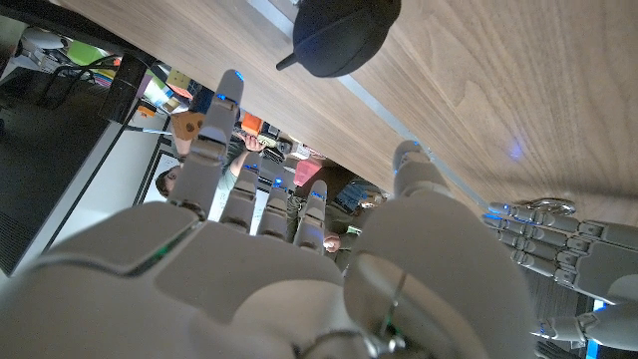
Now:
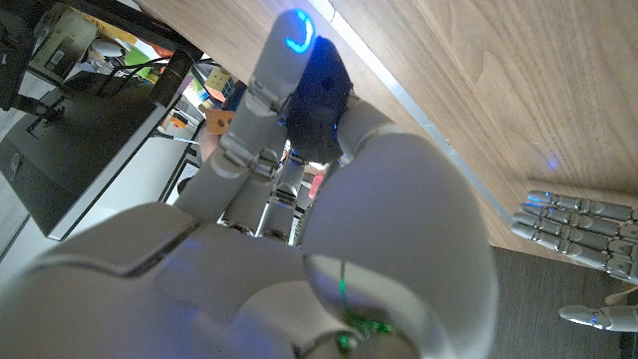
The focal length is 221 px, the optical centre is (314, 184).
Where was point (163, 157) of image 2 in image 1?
[135, 150]
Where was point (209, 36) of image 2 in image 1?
[158, 43]
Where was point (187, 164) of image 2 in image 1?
[163, 155]
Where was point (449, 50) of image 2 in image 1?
[429, 76]
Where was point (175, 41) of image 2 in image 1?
[120, 44]
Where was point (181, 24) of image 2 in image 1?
[124, 30]
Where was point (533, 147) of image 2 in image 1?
[513, 158]
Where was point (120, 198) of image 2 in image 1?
[94, 197]
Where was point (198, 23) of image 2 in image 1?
[144, 30]
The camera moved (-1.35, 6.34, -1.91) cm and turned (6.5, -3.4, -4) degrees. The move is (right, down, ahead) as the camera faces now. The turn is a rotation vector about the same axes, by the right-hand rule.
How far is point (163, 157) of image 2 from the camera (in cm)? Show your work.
In image 1: (135, 150)
Lens distortion: small
Without the rotation = (135, 150) rotated by (-6.5, 3.4, 4) degrees = (160, 165)
Disparity in y = 165 - 157 = 8 px, too small to triangulate
Depth by eye ≈ 186.5 cm
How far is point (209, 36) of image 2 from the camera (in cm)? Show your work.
In image 1: (158, 43)
Lens distortion: small, but non-square pixels can throw off triangulation
Depth by eye ≈ 35.3 cm
